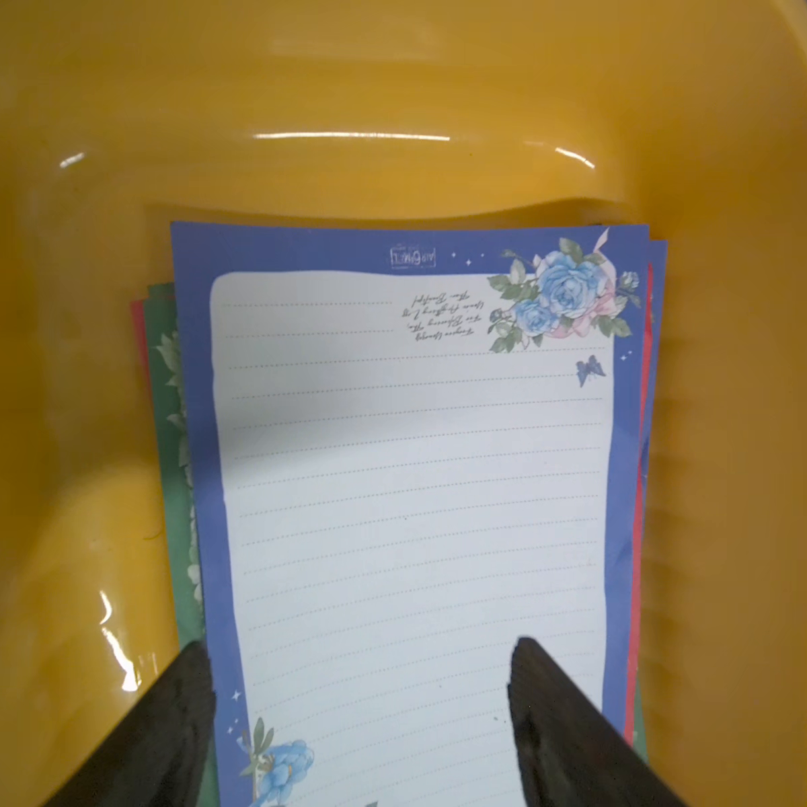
What is the stationery paper at (x=417, y=413)'s position relative to the fingertips, in the tool frame?
[1] 2.1 centimeters left / 1.0 centimeters up / 8.3 centimeters forward
[2] 2.1 centimeters right / 1.0 centimeters up / 8.3 centimeters forward
[2] 2.1 centimeters right / 1.0 centimeters up / 8.3 centimeters forward
